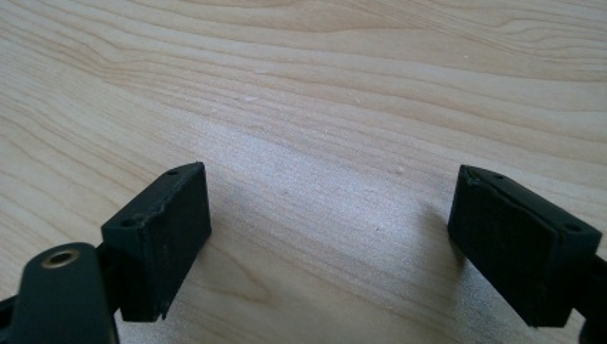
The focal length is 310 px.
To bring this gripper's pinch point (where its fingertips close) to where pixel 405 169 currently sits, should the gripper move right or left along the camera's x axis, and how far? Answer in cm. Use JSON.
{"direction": "right", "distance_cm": 2.8}

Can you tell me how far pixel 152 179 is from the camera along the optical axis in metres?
0.11

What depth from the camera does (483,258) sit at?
7.7cm

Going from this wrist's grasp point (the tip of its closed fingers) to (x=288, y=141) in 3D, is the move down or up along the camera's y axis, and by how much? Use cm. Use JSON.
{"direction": "up", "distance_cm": 1.8}

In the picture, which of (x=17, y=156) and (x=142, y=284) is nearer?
(x=142, y=284)

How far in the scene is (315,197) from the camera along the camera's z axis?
10.7cm

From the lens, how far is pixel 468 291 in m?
0.09

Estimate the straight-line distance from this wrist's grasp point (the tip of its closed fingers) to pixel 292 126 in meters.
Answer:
0.03

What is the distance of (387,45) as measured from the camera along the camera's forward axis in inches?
5.53

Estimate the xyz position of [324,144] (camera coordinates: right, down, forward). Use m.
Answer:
(0.008, -0.010, 0.117)

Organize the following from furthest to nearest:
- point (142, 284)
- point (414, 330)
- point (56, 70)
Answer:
point (56, 70)
point (414, 330)
point (142, 284)

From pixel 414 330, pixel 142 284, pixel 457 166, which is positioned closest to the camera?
pixel 142 284

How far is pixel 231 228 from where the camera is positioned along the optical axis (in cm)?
10.2

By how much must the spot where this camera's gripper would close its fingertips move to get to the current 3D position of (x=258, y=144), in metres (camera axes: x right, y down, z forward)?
(-0.025, -0.017, 0.004)

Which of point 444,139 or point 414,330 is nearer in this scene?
point 414,330

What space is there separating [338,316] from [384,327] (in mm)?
13

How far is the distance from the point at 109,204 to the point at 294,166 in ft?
0.21

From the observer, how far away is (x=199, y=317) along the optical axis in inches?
3.52

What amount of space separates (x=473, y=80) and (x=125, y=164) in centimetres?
14.2

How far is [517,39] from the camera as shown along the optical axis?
0.14 m

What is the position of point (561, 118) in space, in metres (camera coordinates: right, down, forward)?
(0.103, -0.021, 0.122)

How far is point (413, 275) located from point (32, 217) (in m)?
0.13

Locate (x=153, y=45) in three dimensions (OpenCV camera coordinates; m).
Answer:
(-0.068, -0.057, 0.140)

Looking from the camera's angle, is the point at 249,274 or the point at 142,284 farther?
the point at 249,274

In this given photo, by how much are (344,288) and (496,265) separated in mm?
41

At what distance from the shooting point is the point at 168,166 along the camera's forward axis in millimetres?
112

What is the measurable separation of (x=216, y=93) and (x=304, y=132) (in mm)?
40
